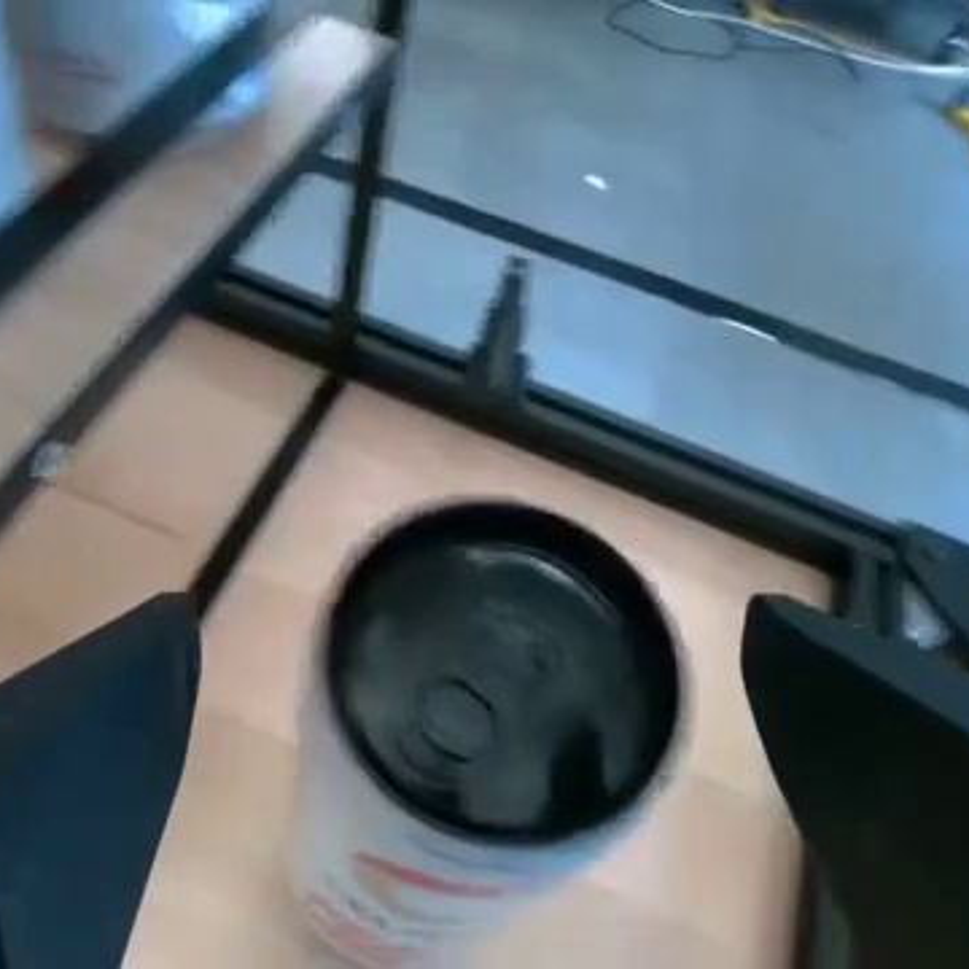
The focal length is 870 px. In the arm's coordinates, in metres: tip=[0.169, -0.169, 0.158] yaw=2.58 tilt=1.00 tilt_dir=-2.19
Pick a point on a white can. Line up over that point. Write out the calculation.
White can: at (499, 671)
Where the gripper would land: (459, 685)
Gap right in the image ≈ 0.006 m
Gap up in the image ≈ 0.002 m
Image right, in the arm's axes = (cos(yaw), sin(yaw)) = (cos(2.58), sin(2.58)) = (-0.846, 0.533)
Image up, in the arm's axes = (-sin(yaw), cos(yaw)) = (-0.533, -0.846)
Move = gap right × image right + gap up × image up = 0.006 × (-0.846, 0.533) + 0.002 × (-0.533, -0.846) = (-0.006, 0.002) m
New position = tip + move = (0.169, -0.169) + (-0.006, 0.002) = (0.163, -0.167) m
Distance to move = √((-0.006)² + 0.002²) = 0.006 m
Lined up before the move (within 0.02 m)? 0.006 < 0.02, so yes
